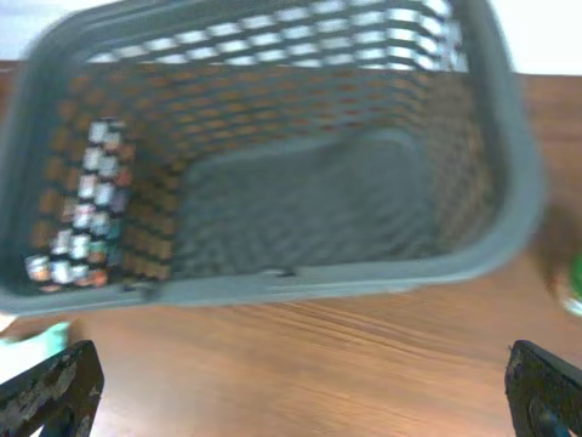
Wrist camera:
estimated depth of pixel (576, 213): 47.4 centimeters
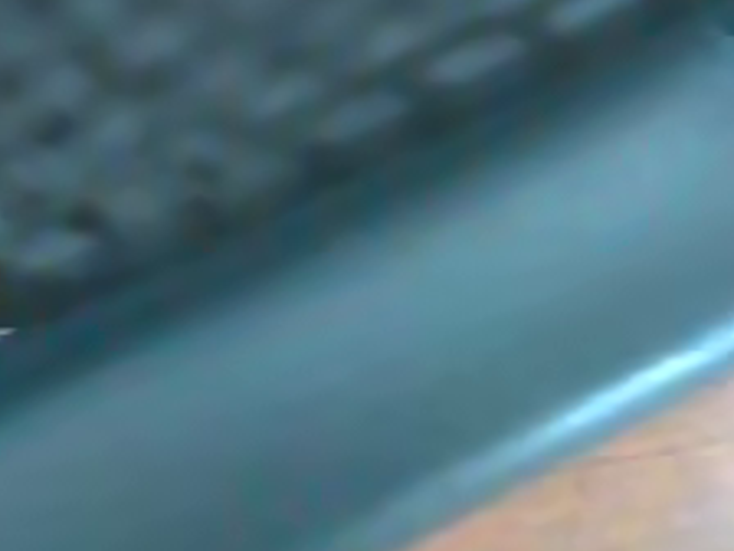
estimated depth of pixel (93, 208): 29.4 centimeters
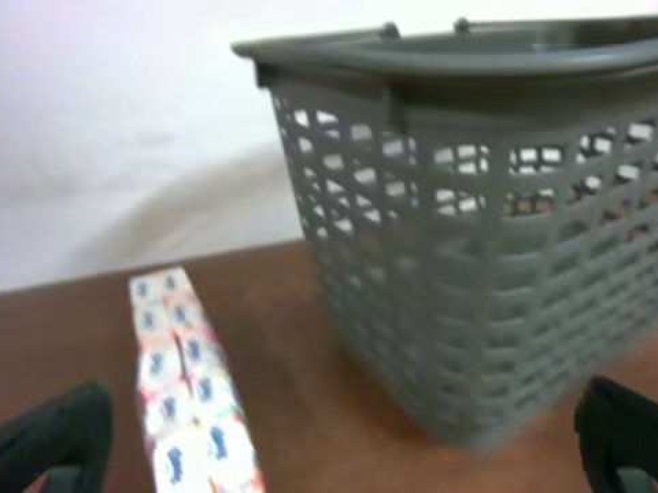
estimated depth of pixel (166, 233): 62.0 centimeters
